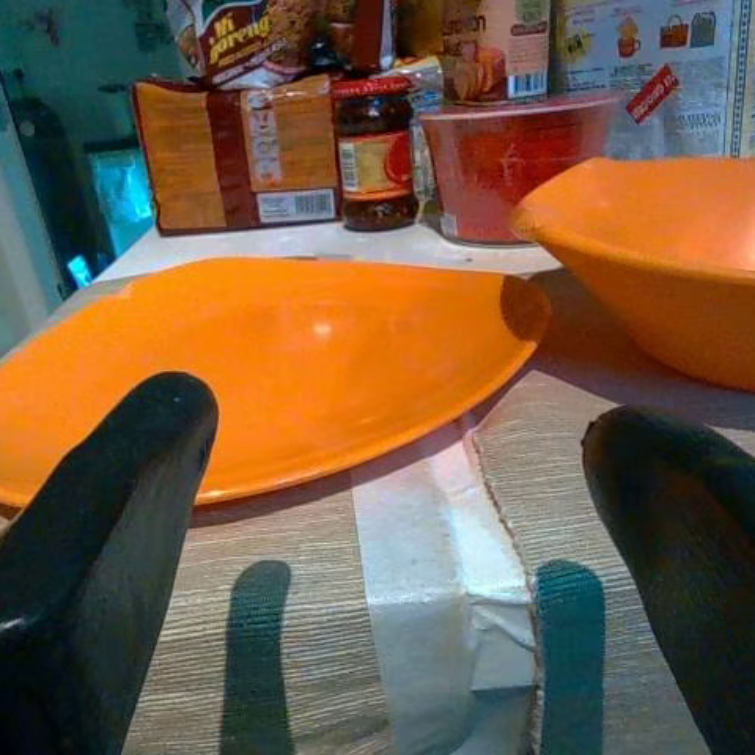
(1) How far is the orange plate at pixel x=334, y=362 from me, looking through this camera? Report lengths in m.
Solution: 0.272
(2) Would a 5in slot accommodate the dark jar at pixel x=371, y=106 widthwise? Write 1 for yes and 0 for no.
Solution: 1
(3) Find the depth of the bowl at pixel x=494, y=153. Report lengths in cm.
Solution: 39.6
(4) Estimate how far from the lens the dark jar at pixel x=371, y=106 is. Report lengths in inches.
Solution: 18.6
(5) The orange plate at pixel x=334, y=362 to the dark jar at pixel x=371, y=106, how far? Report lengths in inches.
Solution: 10.9
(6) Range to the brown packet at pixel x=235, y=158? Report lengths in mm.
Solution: 529
